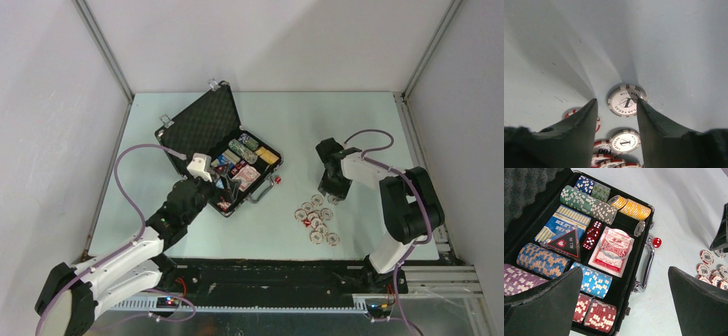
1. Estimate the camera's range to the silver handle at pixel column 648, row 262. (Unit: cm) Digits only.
31.6
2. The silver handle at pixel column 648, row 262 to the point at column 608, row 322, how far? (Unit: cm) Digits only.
15.1
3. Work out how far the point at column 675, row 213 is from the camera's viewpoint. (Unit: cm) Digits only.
41.7
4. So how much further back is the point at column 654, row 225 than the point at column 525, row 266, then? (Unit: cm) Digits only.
14.5
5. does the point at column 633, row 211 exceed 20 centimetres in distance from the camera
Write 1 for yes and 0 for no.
1
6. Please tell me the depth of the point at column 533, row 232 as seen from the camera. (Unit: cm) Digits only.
26.4
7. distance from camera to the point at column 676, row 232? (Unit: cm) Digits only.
38.6
